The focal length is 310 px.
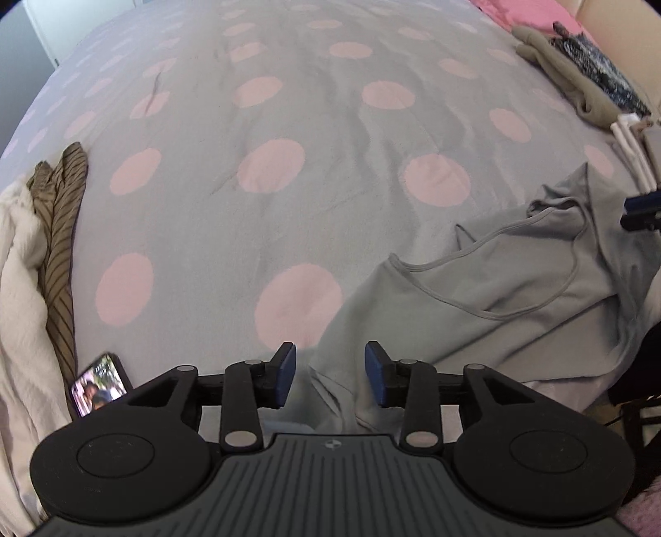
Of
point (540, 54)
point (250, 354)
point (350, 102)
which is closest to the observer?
point (250, 354)

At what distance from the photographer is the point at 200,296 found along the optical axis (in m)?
0.24

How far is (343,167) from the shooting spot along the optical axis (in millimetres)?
296

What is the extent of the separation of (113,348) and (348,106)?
36.9 cm

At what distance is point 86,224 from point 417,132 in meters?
0.41

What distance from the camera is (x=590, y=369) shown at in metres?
0.21

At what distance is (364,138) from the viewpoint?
31.3 centimetres

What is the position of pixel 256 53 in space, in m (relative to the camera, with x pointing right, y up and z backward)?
(-0.131, 0.374, -0.409)

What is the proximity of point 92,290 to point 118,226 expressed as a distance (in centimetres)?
7.5

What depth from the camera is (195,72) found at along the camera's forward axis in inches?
15.43

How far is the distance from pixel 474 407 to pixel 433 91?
0.42 m

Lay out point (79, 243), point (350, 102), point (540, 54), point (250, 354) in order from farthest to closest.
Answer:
point (540, 54) → point (350, 102) → point (79, 243) → point (250, 354)

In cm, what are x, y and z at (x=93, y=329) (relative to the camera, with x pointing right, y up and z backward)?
(-23.7, -5.3, -23.1)

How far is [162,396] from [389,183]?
10.53 inches

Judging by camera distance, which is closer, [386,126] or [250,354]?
[250,354]

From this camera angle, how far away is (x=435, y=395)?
8.0 cm

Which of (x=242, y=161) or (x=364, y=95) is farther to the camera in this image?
(x=364, y=95)

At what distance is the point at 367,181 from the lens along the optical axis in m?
0.29

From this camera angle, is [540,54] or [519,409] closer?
[519,409]

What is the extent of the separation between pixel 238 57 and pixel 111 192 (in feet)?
1.03

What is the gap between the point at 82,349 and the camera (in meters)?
0.22

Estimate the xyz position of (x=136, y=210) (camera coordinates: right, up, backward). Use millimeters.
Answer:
(-214, 71, -280)

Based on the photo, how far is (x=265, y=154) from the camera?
304 mm
